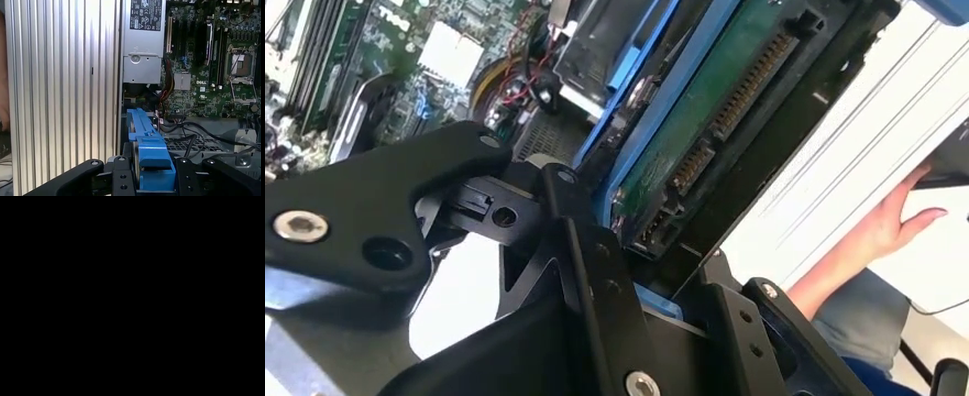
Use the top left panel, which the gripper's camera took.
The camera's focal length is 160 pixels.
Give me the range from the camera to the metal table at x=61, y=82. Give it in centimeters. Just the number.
44.2

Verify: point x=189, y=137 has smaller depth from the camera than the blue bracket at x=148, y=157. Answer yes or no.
No

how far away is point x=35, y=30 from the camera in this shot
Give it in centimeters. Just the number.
42.6

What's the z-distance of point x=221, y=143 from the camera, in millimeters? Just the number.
394

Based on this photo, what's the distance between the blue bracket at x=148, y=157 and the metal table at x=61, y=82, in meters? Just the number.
0.405

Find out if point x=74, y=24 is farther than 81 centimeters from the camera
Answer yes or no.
No

